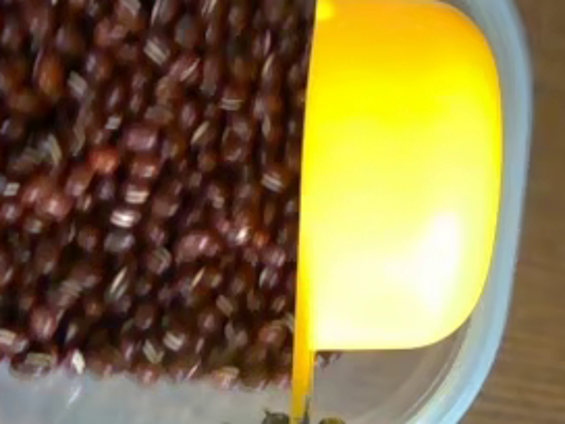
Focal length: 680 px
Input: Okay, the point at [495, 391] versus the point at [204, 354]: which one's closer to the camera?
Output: It looks like the point at [204, 354] is nearer.
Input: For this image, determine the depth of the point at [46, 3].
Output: I'd say 13.0 centimetres.
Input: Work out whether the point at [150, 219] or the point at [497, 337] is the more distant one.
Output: The point at [497, 337] is further away.
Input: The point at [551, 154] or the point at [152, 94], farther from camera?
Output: My answer is the point at [551, 154].
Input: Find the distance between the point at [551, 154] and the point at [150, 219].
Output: About 16.0 centimetres.
